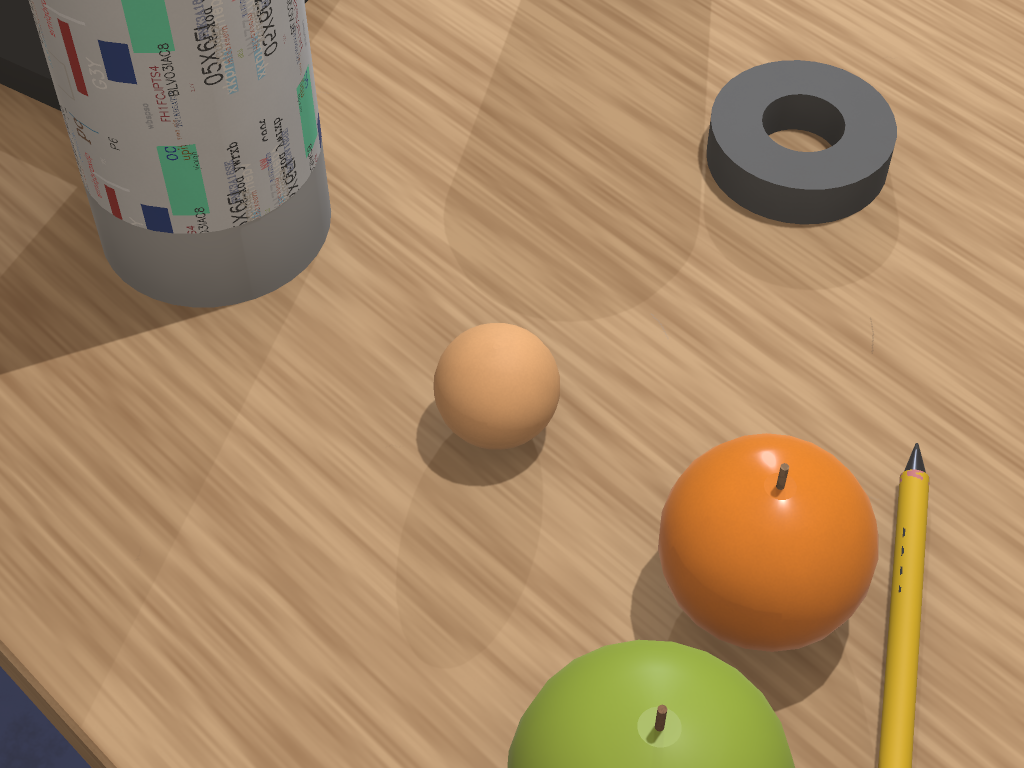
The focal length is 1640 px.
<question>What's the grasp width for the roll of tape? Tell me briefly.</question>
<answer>Close to 2.7 inches.</answer>
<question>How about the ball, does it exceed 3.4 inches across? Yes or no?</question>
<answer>No.</answer>
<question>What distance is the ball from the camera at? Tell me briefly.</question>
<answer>20.9 inches, roughly.</answer>
